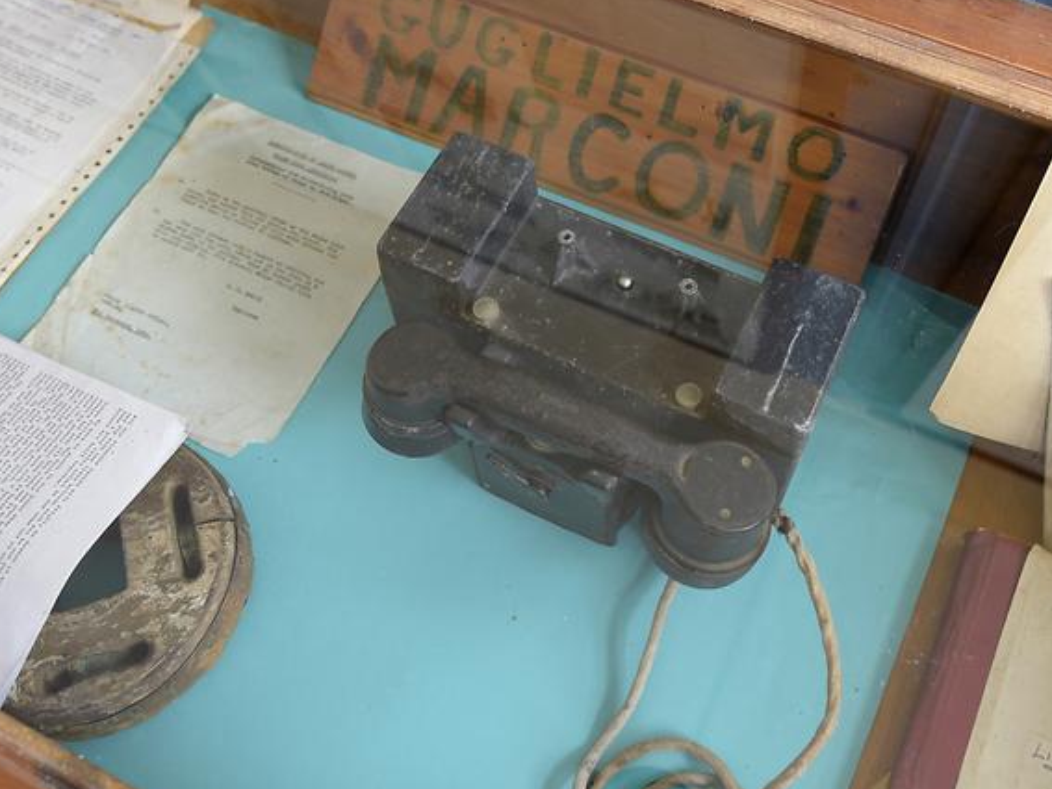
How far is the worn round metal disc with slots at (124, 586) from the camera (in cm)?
92.2
